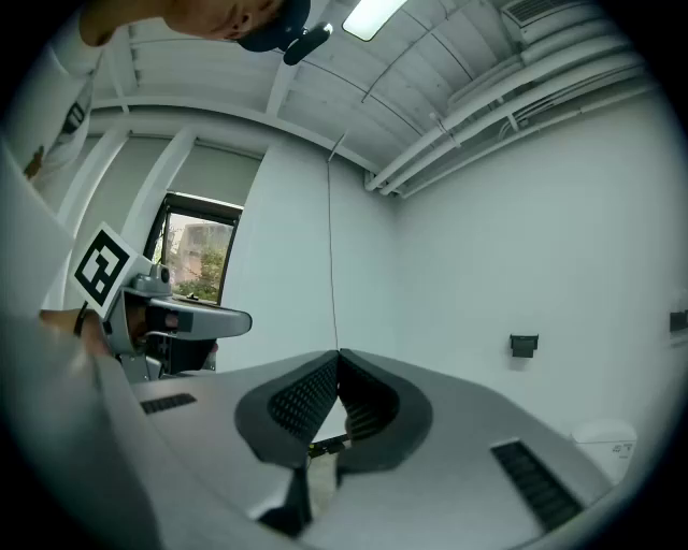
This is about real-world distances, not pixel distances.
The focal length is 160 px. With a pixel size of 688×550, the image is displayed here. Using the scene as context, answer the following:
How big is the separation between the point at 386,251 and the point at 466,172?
112.7 cm

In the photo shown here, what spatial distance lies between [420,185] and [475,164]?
597mm

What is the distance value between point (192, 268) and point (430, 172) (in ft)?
8.634

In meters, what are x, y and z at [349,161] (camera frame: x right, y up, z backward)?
(0.085, 1.306, -1.698)

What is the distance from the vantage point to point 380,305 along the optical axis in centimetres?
153.5

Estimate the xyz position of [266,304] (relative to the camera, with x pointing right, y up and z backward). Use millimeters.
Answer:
(-521, -223, -1028)

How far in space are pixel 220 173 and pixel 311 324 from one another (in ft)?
5.384

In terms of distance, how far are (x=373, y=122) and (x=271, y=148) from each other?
101.2cm

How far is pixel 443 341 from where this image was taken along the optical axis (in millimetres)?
1147

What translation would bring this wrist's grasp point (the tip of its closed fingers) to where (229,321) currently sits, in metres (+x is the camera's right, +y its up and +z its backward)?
(-0.108, 0.002, -0.034)

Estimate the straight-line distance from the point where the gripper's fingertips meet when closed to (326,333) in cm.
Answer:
118.9

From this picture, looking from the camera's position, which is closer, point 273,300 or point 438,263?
point 273,300

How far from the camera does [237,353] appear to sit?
33.96 inches

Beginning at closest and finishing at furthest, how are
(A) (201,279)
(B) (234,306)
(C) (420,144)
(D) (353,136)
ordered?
1. (B) (234,306)
2. (C) (420,144)
3. (A) (201,279)
4. (D) (353,136)

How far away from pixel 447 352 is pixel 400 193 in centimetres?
171.2

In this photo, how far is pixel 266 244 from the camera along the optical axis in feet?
3.592

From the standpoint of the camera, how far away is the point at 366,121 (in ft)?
4.030

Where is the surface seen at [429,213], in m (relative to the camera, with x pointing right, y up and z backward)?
(0.887, 0.601, -1.487)

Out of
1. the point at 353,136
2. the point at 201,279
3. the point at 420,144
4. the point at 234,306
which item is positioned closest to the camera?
the point at 234,306

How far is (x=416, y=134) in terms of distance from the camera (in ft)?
4.158

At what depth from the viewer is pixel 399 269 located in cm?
175.6

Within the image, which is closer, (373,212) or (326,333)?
(326,333)

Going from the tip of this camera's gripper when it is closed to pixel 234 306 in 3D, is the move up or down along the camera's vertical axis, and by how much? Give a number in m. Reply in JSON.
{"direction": "down", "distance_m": 0.173}

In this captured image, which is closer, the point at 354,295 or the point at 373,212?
the point at 354,295

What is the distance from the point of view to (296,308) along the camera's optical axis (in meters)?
1.129

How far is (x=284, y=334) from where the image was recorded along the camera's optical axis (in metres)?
1.050

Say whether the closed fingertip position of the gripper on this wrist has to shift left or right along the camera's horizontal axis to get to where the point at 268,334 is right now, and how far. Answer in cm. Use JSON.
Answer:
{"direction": "left", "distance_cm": 49.7}
